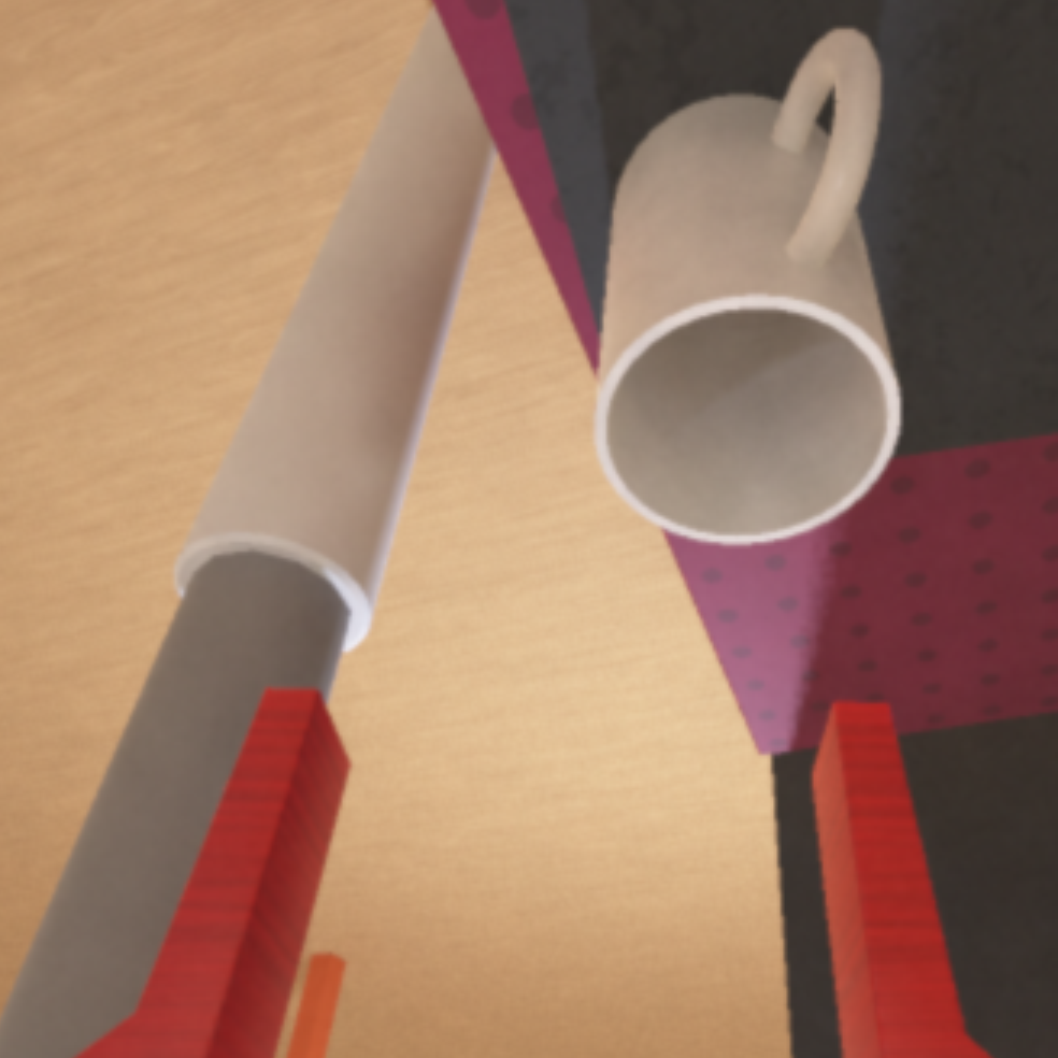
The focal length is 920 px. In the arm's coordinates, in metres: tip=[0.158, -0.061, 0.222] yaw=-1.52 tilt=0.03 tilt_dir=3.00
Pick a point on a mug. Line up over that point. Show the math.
Mug: at (753, 379)
Where the gripper would land: (629, 116)
Gap right in the image ≈ 0.044 m
Gap up in the image ≈ -0.068 m
Image right, in the arm's axes = (cos(yaw), sin(yaw)) = (cos(-1.52), sin(-1.52)) = (0.051, -0.999)
Image up, in the arm's axes = (-sin(yaw), cos(yaw)) = (0.999, 0.051)
Move = gap right × image right + gap up × image up = 0.044 × (0.051, -0.999) + (-0.068) × (0.999, 0.051) = (-0.066, -0.047) m
Target = tip + move = (0.158, -0.061) + (-0.066, -0.047) = (0.092, -0.108) m
Distance to move = √((-0.066)² + (-0.047)²) = 0.081 m
Lined up before moving (within 0.02 m)? 0.081 ≥ 0.02, so no
